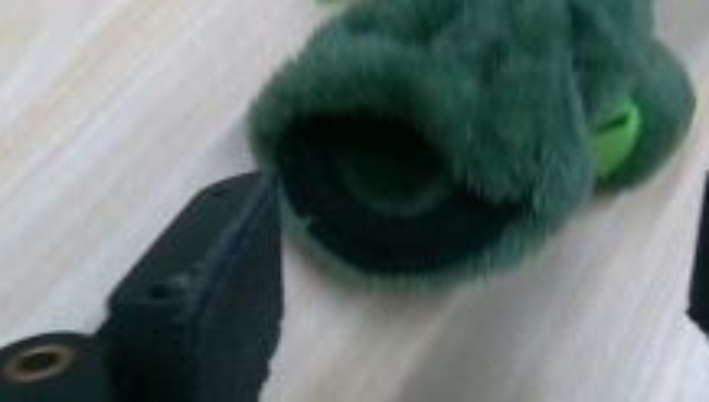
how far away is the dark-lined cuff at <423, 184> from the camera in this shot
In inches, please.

Approx. 5.1 in

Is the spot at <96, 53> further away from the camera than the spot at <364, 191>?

Yes

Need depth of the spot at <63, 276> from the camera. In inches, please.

Approx. 5.5 in

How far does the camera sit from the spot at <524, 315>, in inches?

Approx. 5.5 in

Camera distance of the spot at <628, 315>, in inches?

Approx. 5.5 in

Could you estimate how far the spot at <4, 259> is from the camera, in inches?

Approx. 5.5 in

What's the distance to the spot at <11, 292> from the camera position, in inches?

Approx. 5.4 in

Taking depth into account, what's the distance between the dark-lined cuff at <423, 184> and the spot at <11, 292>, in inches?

Approx. 3.1 in

